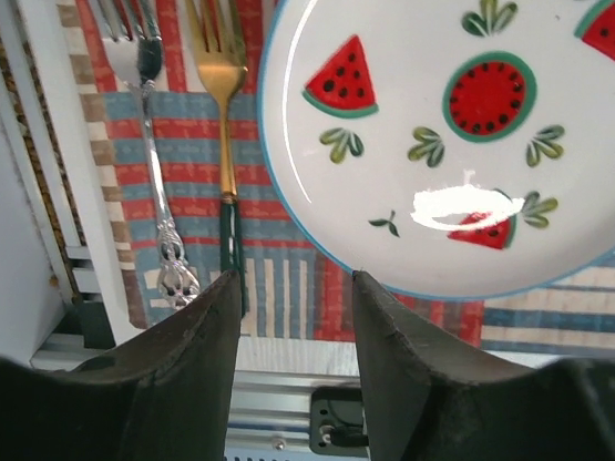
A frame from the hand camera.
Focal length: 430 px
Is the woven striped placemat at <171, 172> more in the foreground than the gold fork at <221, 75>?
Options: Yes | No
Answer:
No
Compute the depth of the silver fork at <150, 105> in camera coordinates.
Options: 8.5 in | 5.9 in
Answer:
8.5 in
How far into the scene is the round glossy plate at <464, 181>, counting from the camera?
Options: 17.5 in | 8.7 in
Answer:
8.7 in
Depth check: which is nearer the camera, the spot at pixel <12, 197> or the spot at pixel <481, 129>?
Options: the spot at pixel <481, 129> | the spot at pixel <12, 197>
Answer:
the spot at pixel <481, 129>
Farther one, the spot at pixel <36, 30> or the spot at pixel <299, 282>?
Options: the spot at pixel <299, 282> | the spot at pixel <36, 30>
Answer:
the spot at pixel <299, 282>
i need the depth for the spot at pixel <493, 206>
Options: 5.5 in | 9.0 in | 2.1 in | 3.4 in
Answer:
9.0 in
